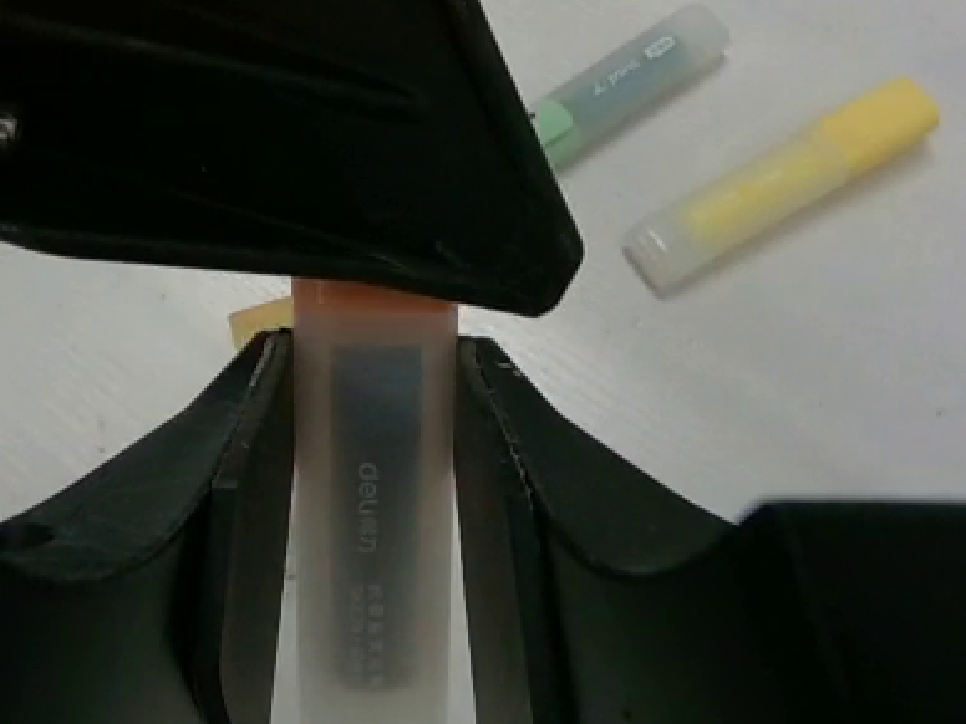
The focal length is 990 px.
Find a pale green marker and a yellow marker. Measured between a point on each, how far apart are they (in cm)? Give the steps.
Pale green marker: pixel (683, 48), depth ≈ 35.5 cm
Yellow marker: pixel (847, 143), depth ≈ 32.9 cm
Offset in the image plane ≈ 6.0 cm
Depth offset = 35.5 - 32.9 = 2.6 cm
Straight-line distance = sqrt(offset in the image plane^2 + depth offset^2) = sqrt(6.0^2 + 2.6^2) = 6.5 cm
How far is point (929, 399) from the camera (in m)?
0.305
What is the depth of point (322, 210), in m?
0.120
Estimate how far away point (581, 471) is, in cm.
9.0
